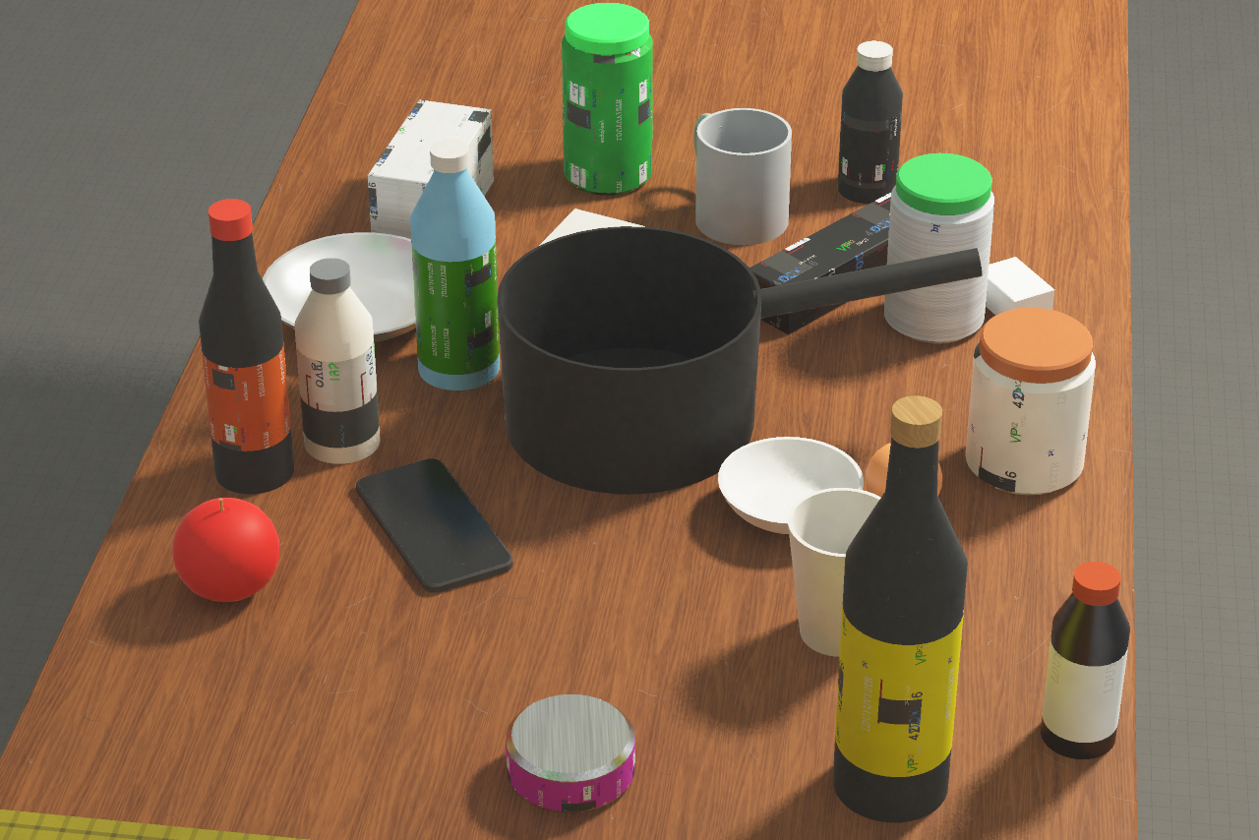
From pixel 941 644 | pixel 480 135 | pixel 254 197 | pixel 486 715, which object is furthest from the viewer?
pixel 254 197

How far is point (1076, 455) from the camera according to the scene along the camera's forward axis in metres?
2.105

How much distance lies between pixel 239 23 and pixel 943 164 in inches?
93.55

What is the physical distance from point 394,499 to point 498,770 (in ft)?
0.987

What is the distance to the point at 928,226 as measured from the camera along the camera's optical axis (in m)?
2.212

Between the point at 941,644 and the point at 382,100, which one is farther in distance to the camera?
the point at 382,100

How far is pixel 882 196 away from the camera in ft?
8.063

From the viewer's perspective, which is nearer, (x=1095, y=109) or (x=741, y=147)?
(x=741, y=147)

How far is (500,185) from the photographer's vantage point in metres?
2.485

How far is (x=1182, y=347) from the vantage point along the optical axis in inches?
144.69

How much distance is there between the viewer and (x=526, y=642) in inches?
77.76

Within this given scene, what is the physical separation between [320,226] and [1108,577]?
882 mm

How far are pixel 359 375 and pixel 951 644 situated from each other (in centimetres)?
56.2

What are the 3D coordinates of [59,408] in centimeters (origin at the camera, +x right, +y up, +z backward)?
(-72.1, 1.4, -356.5)

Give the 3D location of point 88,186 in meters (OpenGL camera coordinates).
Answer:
(-0.771, 0.333, -4.012)

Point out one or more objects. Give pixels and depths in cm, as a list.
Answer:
- mug [743, 175]: 236.4 cm
- bowl [782, 477]: 212.2 cm

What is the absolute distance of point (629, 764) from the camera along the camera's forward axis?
6.030 feet

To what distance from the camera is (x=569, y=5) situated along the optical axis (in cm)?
276.6
